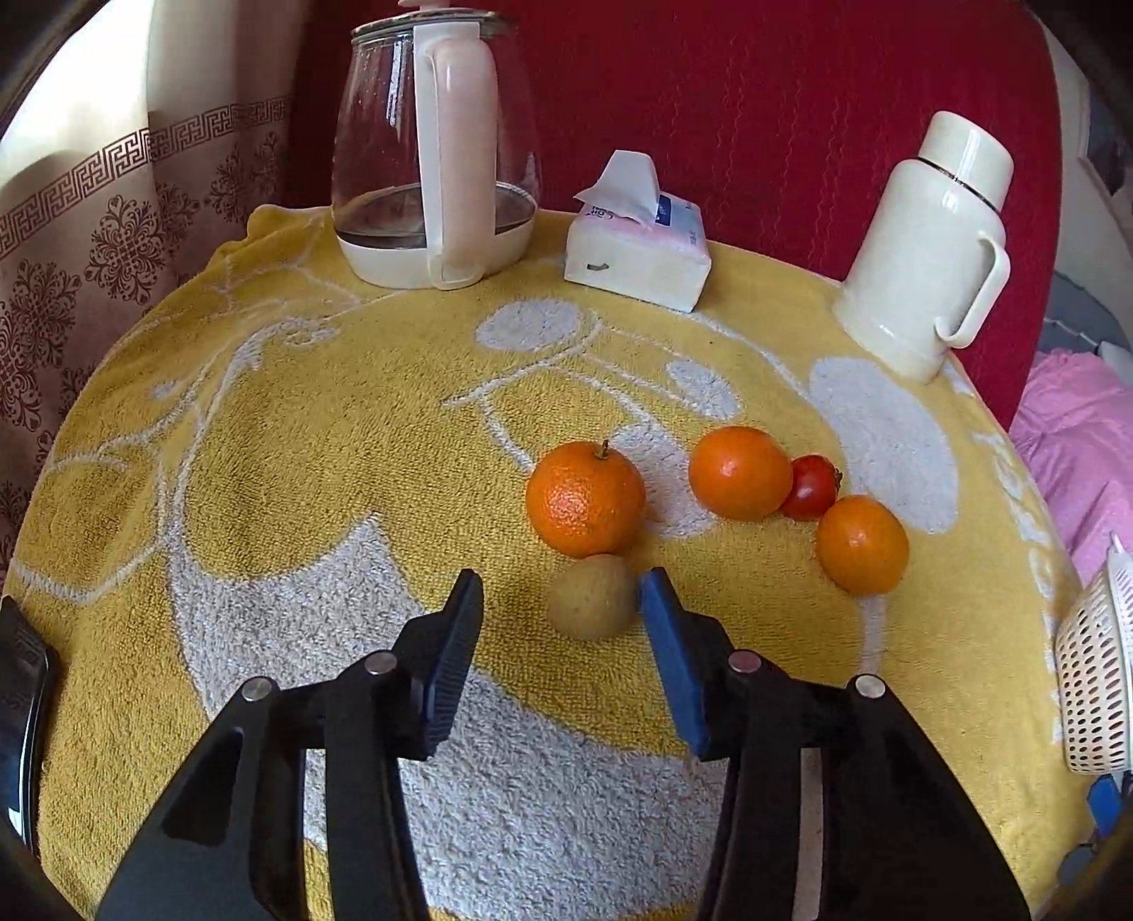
In reality, the brownish kiwi located at (590, 597) is 2.7 cm wide.
The camera depth at the tissue pack located at (638, 245) is 24.5 cm.
distance from the small tomato located at (813, 486) to the brownish kiwi located at (590, 597) is roughly 10.7 cm
Checking the small tomato located at (813, 486) against the brownish kiwi located at (590, 597), the farther from the camera turns out to be the small tomato.
